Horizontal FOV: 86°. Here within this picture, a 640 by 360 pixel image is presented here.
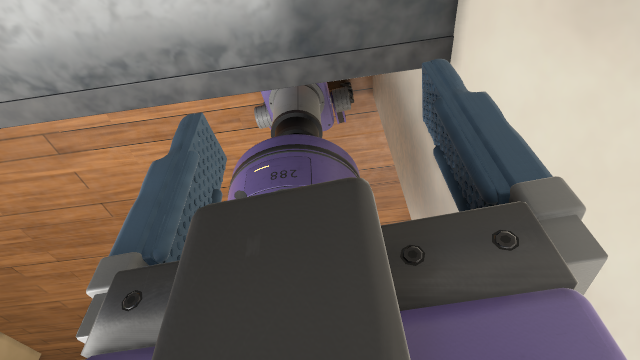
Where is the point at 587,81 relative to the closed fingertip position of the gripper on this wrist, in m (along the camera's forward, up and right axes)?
(0.131, 0.052, 0.225)

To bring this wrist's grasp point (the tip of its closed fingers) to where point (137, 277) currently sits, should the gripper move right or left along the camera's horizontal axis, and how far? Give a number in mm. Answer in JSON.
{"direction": "left", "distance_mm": 40}

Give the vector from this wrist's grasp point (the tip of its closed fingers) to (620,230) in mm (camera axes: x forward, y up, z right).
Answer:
(116, -69, 239)

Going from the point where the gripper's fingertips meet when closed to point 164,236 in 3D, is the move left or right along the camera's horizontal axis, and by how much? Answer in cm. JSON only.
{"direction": "left", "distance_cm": 4.4}

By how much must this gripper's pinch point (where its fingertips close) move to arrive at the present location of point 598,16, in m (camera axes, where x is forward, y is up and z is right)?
(0.111, 0.097, 0.218)

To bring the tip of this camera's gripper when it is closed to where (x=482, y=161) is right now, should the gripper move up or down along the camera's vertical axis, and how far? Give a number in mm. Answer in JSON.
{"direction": "down", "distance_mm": 24}

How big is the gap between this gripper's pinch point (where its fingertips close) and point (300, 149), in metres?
0.613

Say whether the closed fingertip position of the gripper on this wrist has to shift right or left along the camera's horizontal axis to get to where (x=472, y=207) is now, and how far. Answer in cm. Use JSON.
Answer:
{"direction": "right", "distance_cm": 5.1}

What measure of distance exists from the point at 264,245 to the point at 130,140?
201.1 cm

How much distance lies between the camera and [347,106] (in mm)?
1321

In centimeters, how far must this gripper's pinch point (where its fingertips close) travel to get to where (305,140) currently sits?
64.1

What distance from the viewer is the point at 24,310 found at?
9.705 feet

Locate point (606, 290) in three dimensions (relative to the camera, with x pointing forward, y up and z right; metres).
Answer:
(0.295, -0.095, 0.246)

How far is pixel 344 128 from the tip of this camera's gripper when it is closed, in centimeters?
167.3

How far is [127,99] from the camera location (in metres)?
0.612

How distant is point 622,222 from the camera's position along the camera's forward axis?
0.269 metres

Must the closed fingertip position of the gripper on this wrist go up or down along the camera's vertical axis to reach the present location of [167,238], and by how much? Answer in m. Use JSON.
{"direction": "down", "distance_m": 0.047}

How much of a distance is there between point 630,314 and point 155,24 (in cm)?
65.9

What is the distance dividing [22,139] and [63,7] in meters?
1.693

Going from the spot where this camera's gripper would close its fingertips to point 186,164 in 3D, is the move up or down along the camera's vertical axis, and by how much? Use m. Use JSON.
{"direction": "down", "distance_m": 0.024}
